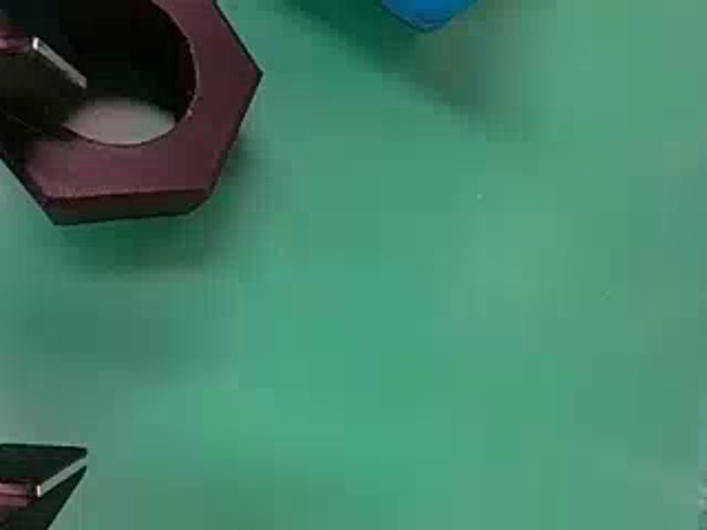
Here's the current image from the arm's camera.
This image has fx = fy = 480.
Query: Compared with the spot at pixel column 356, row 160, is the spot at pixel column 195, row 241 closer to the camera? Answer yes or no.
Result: Yes
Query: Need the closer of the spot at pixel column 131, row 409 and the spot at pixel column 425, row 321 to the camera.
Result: spot at pixel column 131, row 409
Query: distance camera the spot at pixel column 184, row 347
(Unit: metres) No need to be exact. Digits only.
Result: 0.20
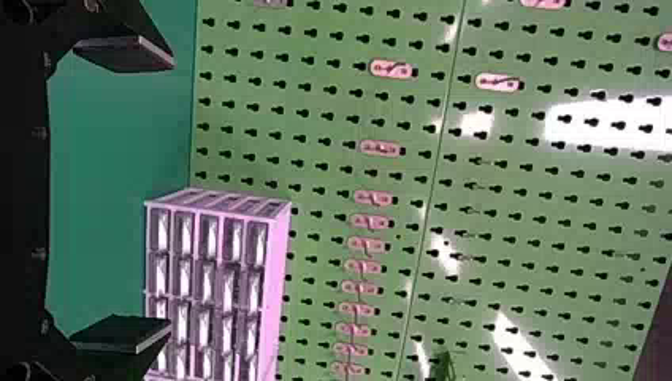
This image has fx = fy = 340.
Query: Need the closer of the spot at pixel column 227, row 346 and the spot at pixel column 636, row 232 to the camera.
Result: spot at pixel column 227, row 346
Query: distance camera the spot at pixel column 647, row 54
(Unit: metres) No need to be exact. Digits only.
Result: 0.62
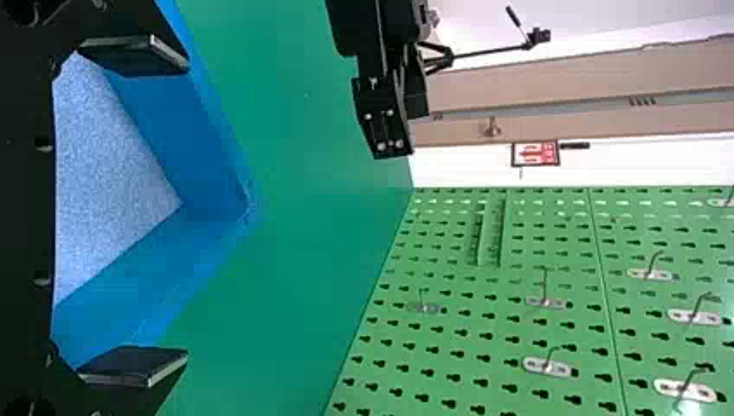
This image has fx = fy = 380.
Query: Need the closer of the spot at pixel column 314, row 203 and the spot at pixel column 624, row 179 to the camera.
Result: spot at pixel column 314, row 203
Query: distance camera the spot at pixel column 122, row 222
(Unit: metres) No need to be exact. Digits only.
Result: 0.34
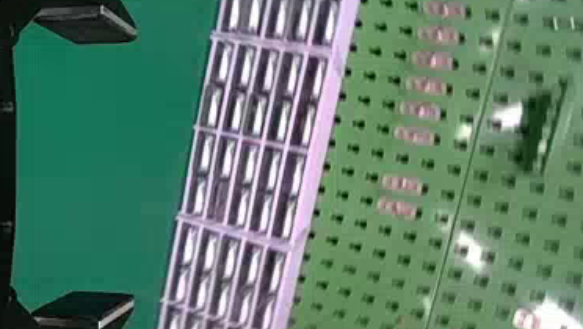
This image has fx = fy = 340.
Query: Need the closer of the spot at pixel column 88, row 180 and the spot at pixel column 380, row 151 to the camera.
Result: spot at pixel column 88, row 180
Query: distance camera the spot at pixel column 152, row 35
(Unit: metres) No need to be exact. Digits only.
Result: 0.47
